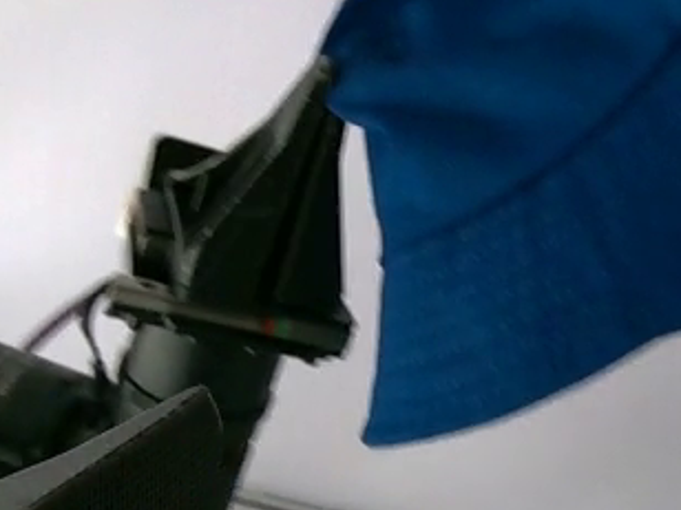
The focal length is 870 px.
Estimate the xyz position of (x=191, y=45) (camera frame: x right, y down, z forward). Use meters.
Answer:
(-0.097, -0.140, 0.610)

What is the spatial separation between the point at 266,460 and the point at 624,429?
0.957ft

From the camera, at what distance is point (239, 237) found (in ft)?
0.98

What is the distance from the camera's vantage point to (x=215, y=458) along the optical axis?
15.6cm

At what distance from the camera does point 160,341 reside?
32.7 cm

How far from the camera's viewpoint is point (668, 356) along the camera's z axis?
61.8 cm

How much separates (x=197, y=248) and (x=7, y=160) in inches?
16.49

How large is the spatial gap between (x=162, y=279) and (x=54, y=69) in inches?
14.39

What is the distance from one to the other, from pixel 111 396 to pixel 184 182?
0.293ft

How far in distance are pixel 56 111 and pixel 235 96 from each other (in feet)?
0.42

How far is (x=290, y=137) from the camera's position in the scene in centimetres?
28.7

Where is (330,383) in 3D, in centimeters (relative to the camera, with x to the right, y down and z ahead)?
(-0.7, 10.0, 68.0)

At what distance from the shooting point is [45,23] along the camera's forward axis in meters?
0.62

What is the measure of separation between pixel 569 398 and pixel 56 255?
0.40 metres

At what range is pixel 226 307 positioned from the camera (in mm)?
306

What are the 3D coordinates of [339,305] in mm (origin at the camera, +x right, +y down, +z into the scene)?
(0, 18, 315)

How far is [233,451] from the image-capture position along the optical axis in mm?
344

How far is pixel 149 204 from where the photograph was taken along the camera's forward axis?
0.33m
